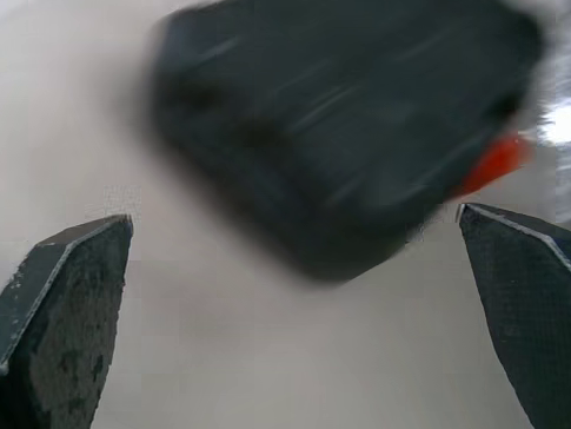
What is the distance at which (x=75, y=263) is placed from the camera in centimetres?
6.8

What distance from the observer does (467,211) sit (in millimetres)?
101

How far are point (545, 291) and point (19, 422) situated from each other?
76mm

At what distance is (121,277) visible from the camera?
9.6cm

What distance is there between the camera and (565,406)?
0.225 ft

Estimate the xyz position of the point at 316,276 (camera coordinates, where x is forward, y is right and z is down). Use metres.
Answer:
(0.198, 0.013, 0.026)

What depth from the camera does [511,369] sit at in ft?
0.271

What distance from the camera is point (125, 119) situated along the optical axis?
0.196 metres

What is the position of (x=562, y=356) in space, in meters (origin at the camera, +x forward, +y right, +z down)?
(0.069, 0.040, 0.020)

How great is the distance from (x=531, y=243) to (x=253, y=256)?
0.126 m

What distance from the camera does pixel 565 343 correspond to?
0.068m

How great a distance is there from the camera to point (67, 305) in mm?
65

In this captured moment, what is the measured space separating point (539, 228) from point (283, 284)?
0.122m

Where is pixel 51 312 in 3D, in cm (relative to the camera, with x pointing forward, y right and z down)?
(6.1, -3.2, 1.3)

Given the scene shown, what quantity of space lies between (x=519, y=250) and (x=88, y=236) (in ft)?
0.236

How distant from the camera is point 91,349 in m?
0.073
